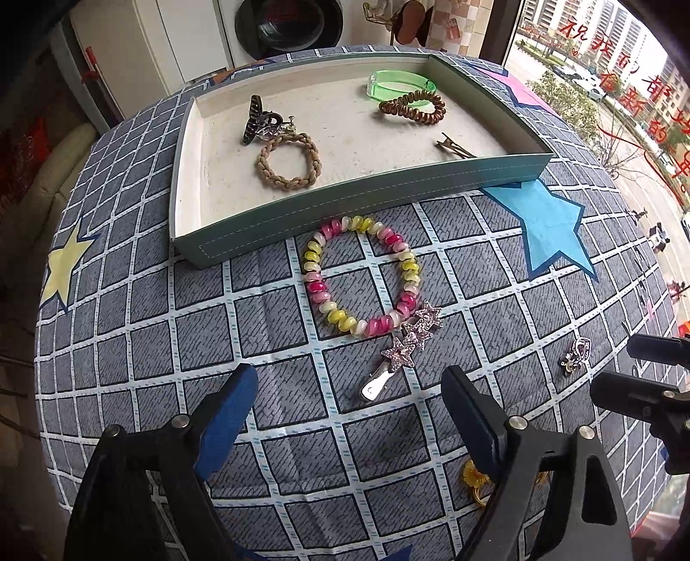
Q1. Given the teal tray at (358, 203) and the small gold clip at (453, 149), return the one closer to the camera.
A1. teal tray

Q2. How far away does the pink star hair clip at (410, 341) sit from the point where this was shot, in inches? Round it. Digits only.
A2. 5

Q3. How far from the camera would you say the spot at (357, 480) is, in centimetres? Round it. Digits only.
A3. 11

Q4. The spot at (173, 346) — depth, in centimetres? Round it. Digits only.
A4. 13

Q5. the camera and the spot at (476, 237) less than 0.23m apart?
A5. Yes.

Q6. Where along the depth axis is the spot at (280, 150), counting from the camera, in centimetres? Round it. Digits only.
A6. 18

